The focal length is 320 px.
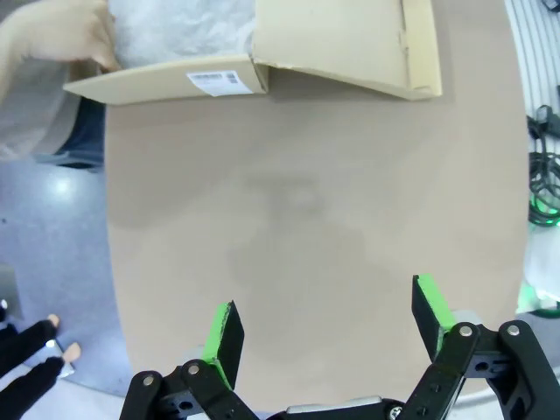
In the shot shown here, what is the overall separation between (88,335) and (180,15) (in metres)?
1.732

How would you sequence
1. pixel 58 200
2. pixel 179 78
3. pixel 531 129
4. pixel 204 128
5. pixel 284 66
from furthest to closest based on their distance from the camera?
pixel 58 200 → pixel 531 129 → pixel 204 128 → pixel 179 78 → pixel 284 66

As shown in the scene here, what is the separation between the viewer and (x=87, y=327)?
1.427 meters

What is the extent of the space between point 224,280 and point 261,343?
0.329 ft

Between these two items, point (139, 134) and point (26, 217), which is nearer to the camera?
point (139, 134)

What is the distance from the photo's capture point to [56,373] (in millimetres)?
1299

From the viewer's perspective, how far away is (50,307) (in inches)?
56.21

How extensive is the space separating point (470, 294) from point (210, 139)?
0.404 metres

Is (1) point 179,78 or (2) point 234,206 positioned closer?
(1) point 179,78

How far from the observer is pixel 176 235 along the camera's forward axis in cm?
39.3

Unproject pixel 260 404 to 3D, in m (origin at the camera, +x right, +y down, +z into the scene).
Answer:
(-0.041, 0.268, 0.421)

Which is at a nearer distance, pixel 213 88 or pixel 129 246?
pixel 213 88

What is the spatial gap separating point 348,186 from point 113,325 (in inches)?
60.27

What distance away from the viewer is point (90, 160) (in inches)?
39.97

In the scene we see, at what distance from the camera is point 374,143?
1.198 ft

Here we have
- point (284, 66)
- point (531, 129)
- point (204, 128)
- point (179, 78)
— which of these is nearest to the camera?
point (284, 66)

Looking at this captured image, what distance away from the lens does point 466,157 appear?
14.09 inches

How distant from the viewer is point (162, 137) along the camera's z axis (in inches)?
14.83

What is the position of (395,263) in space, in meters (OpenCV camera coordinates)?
(0.137, 0.049, 0.384)

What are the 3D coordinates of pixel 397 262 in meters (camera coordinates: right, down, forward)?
(0.140, 0.047, 0.384)

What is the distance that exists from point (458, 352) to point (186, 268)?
1.199ft

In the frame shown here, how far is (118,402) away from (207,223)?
1721 millimetres

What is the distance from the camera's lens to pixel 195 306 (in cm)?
40.4
